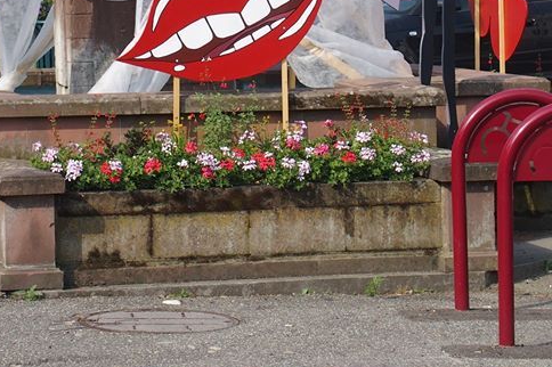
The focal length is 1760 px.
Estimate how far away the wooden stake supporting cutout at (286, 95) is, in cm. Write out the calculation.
Opposite edges: (285, 60), (286, 131)
Physical size ≈ 38.1 cm
Apparent size = √((286 - 285)² + (131 - 60)²) = 71 px
Depth = focal length · physical size / apparent size = 1760 · 38.1 / 71 = 944.5 cm
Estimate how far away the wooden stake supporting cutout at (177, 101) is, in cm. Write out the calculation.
Opposite edges: (177, 76), (177, 133)
Physical size ≈ 30.2 cm
Apparent size = 133 - 76 = 57 px
Depth = focal length · physical size / apparent size = 1760 · 30.2 / 57 = 932.5 cm
